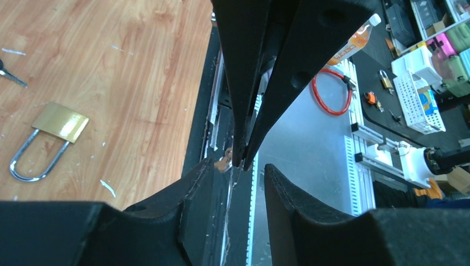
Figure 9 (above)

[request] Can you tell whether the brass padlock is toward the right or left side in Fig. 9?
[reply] left
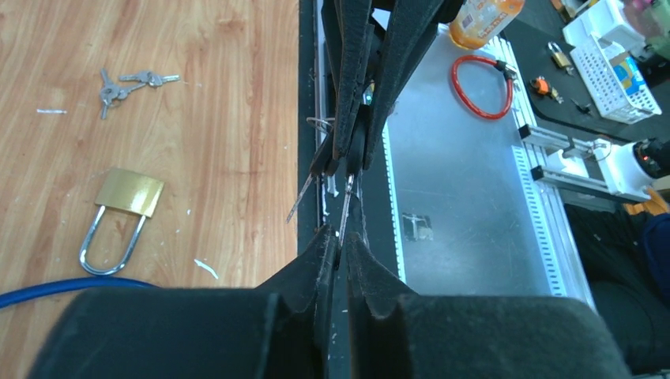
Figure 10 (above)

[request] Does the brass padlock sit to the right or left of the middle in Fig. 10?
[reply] left
